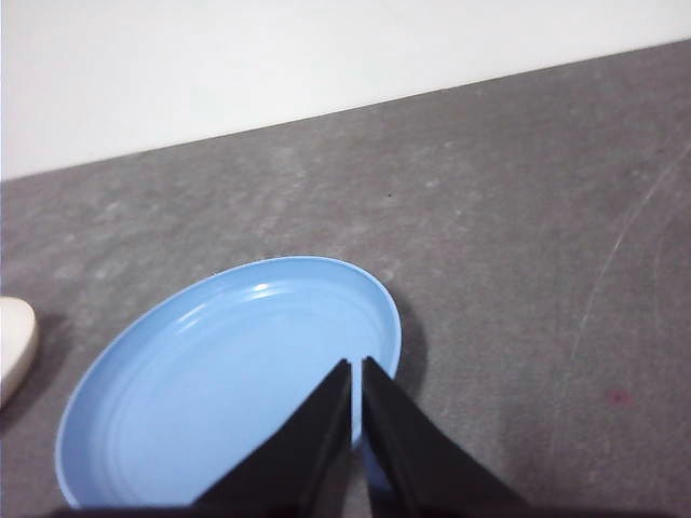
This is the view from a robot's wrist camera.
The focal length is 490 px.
measured depth of the blue plate at (217, 390):
29.7 centimetres
the white plate at (16, 338) z distance from camera:
38.3 centimetres
pixel (108, 80) distance from viewpoint:
71.5 centimetres
